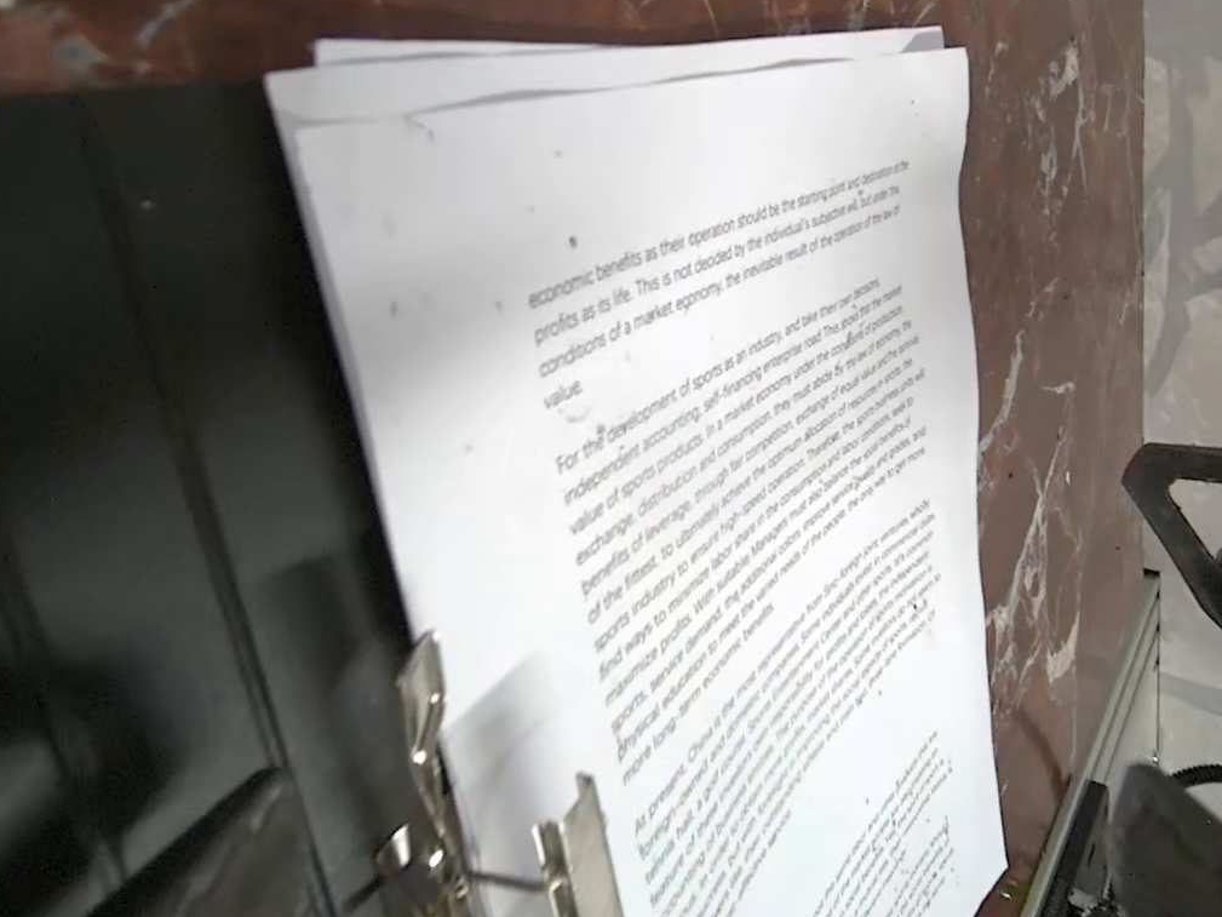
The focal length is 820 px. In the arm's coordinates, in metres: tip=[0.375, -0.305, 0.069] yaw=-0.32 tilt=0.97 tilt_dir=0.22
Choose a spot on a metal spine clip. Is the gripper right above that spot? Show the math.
Metal spine clip: pixel (422, 861)
Where the gripper would land: (440, 697)
Error right in the picture ≈ -0.001 m
Error up in the picture ≈ -0.025 m
Picture right, in the arm's axes = (cos(yaw), sin(yaw)) = (cos(-0.32), sin(-0.32)) = (0.949, -0.315)
Picture up, in the arm's axes = (-sin(yaw), cos(yaw)) = (0.315, 0.949)
Move = error right · picture right + error up · picture up = -0.001 · (0.949, -0.315) + (-0.025) · (0.315, 0.949) = (-0.009, -0.023) m
New position = tip + move = (0.375, -0.305) + (-0.009, -0.023) = (0.366, -0.328) m
Distance to move = √((-0.009)² + (-0.023)²) = 0.025 m
Lined up (within 0.02 m)? 0.025 ≥ 0.02, so no
